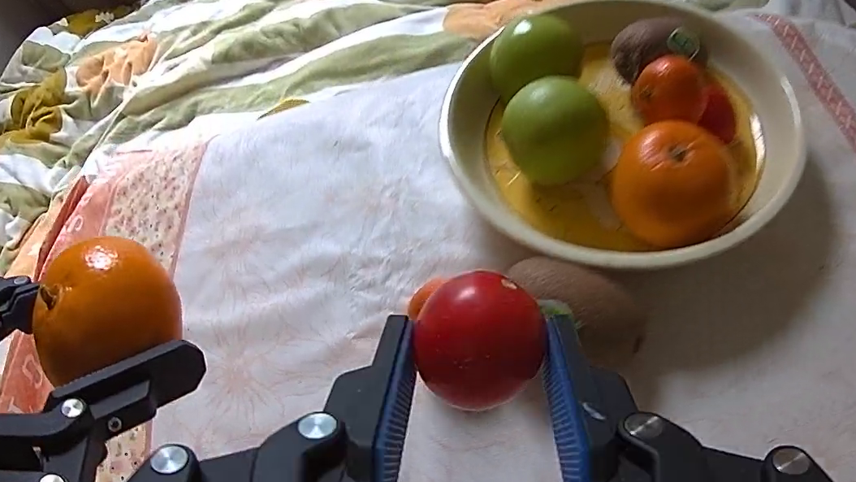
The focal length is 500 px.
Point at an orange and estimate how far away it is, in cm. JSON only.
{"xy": [671, 180], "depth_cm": 19.8}
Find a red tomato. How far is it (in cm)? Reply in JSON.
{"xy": [482, 331], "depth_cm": 10.4}
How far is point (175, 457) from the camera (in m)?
0.061
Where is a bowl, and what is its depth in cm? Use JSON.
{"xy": [598, 19], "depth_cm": 31.0}
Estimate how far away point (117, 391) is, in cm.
10.3
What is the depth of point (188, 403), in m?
0.238
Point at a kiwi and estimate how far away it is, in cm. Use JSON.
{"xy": [607, 316], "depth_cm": 18.6}
